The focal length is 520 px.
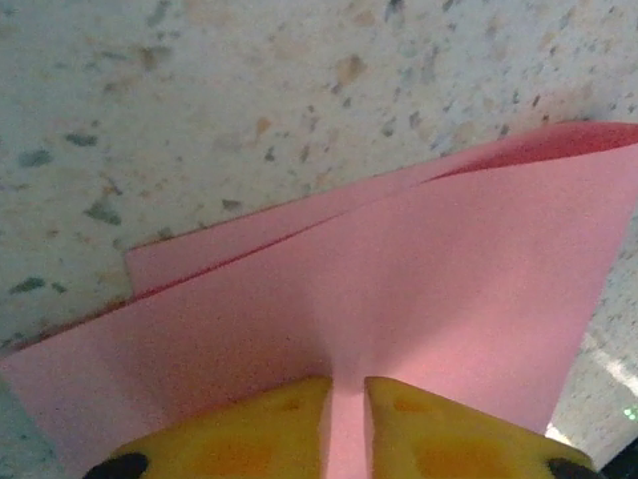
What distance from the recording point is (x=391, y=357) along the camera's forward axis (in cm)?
9.8

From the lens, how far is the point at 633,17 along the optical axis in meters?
0.08

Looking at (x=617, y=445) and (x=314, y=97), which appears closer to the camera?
(x=314, y=97)

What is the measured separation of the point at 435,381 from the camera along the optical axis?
114 millimetres

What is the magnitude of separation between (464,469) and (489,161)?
0.150 ft

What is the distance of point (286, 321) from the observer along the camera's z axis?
0.248ft

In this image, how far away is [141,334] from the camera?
63 mm

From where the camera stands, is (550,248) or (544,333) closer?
(550,248)

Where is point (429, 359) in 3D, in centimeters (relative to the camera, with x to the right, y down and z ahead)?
(2.3, 2.5, 10.7)

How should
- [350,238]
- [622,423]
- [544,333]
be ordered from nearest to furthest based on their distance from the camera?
[350,238], [544,333], [622,423]

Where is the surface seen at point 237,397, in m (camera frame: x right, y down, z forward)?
(-0.012, 0.024, 0.079)

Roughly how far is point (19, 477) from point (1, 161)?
44 millimetres

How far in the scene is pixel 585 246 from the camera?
0.381ft

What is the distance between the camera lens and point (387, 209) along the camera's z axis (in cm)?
7.4

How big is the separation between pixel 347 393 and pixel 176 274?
0.05 m

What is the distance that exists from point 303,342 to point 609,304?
0.12 meters

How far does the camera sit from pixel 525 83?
76 millimetres

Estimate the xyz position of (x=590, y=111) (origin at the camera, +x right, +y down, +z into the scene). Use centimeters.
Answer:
(4.9, -2.3, 9.0)

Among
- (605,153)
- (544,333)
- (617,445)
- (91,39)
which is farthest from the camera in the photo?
(617,445)

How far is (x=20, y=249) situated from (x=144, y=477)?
3.1 centimetres

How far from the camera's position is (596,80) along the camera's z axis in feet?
0.28

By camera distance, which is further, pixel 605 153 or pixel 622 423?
pixel 622 423

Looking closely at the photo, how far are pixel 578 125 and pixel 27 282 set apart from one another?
0.09 m
